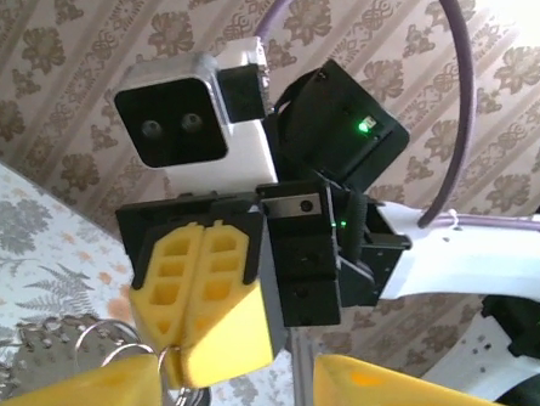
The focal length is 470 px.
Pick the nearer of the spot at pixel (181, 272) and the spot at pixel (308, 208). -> the spot at pixel (181, 272)
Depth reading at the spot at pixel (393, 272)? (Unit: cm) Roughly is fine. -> 34cm
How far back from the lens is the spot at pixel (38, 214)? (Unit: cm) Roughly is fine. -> 64cm
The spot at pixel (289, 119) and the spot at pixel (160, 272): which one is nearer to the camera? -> the spot at pixel (160, 272)
